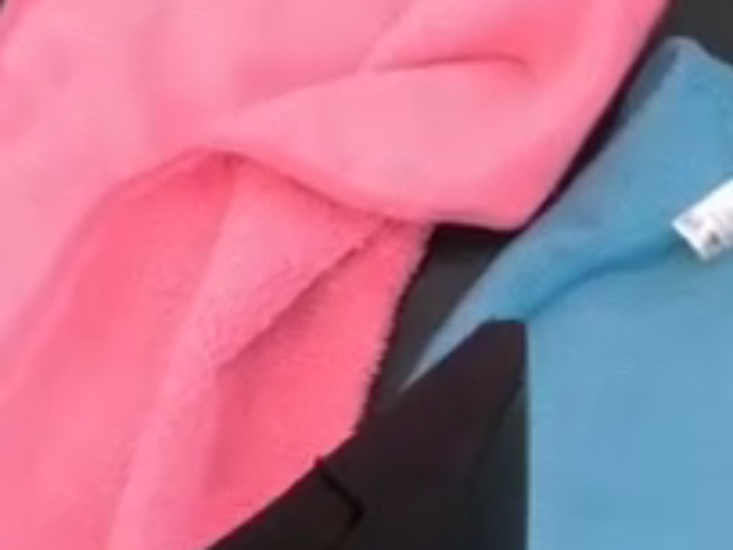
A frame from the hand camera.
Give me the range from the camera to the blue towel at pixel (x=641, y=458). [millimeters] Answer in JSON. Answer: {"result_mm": 287}
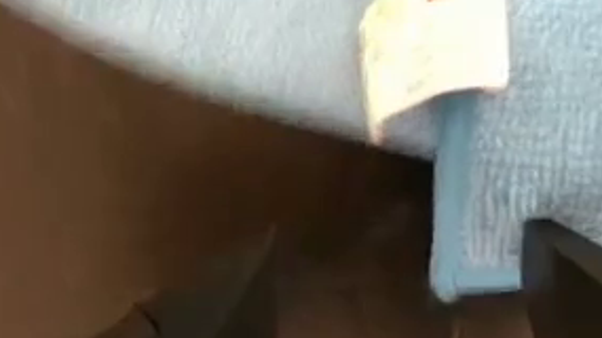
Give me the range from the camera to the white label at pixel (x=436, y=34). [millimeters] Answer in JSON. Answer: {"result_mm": 100}
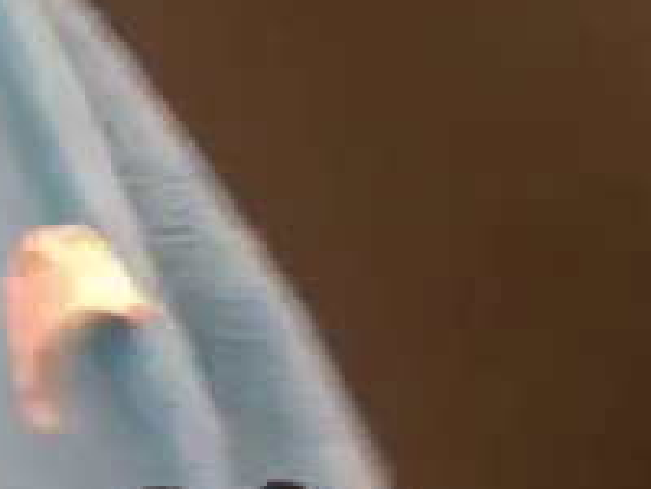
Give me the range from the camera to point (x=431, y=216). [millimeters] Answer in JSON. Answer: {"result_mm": 226}
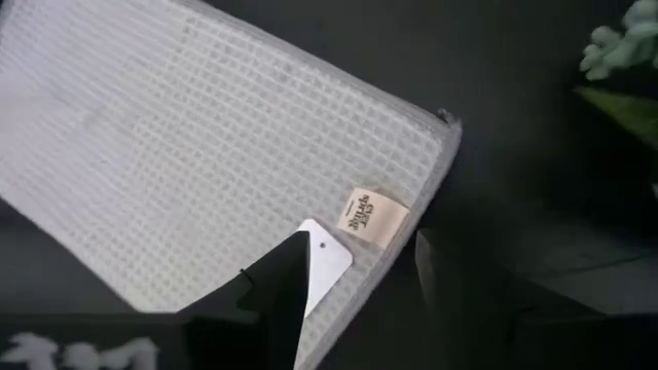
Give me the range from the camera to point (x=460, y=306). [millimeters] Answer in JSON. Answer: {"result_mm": 77}
